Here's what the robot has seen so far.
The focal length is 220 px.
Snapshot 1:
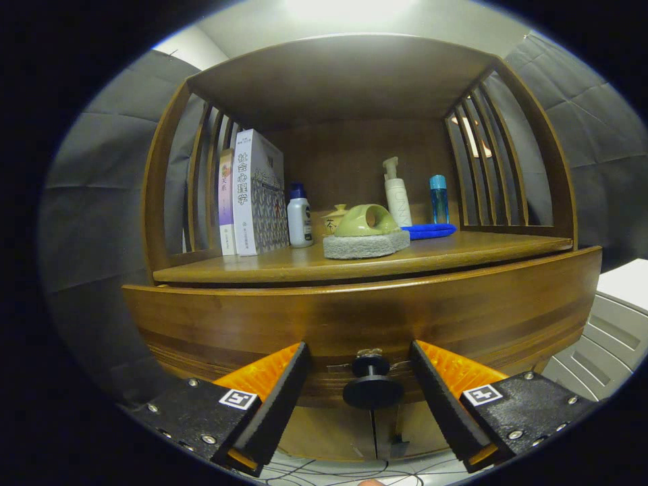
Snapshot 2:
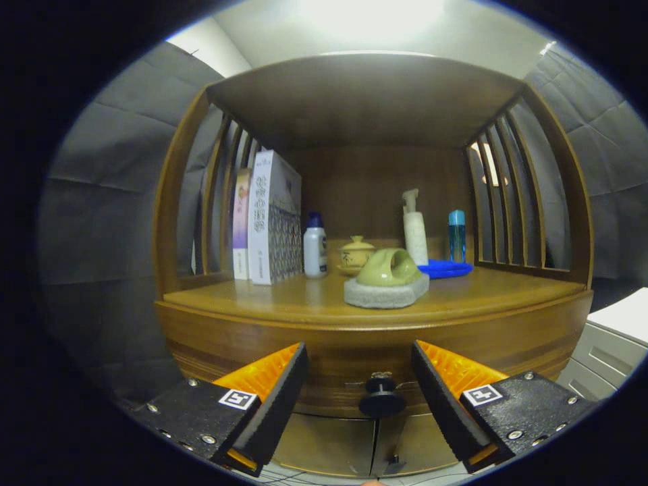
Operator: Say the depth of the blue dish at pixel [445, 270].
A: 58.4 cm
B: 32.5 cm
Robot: B
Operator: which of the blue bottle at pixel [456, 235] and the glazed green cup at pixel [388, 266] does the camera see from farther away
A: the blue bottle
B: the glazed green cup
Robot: A
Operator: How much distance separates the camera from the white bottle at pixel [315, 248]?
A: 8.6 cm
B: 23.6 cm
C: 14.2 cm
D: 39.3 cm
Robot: D
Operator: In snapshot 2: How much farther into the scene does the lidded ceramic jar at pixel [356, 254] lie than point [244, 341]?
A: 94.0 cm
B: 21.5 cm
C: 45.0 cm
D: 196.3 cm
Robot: B
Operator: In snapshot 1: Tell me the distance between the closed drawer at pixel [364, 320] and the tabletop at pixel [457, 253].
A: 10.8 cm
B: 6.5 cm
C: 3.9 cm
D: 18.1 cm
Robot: A
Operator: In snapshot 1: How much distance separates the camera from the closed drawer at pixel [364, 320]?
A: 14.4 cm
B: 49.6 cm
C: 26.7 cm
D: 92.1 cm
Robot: A
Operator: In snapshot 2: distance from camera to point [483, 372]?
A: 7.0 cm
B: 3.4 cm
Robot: A
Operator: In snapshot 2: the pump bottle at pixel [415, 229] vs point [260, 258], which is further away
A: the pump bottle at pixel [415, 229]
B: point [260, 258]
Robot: A
